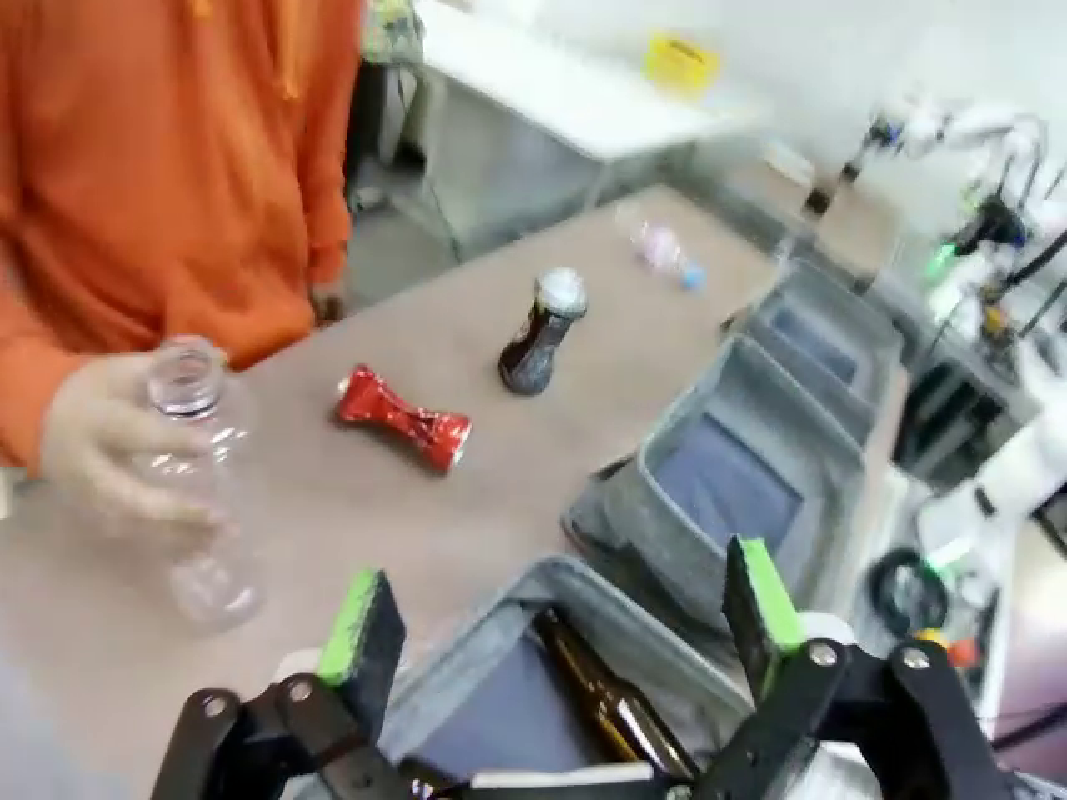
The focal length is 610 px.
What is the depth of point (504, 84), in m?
1.292
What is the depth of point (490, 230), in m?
2.405
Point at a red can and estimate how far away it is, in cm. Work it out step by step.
Position in the image: (402, 419)
Edge pixels: (339, 387), (464, 451)
Span in pixels = √((464 - 339)² + (451 - 387)²) = 140 px
Actual span ≈ 12.3 cm
Distance = focal length × actual span / span in pixels = 610 × 12.3 / 140 = 53.6 cm
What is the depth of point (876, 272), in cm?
161.7
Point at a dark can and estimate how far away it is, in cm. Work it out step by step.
Position in the image: (542, 334)
Edge pixels: (514, 394), (573, 269)
Span in pixels = √((573 - 514)² + (394 - 269)²) = 138 px
Actual span ≈ 14.0 cm
Distance = focal length × actual span / span in pixels = 610 × 14.0 / 138 = 61.9 cm
